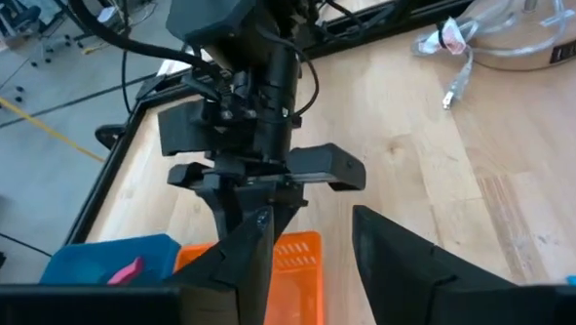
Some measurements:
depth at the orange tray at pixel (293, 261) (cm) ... 31.5
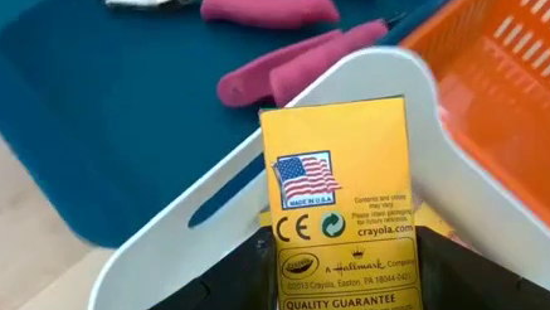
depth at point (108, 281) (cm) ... 11.5
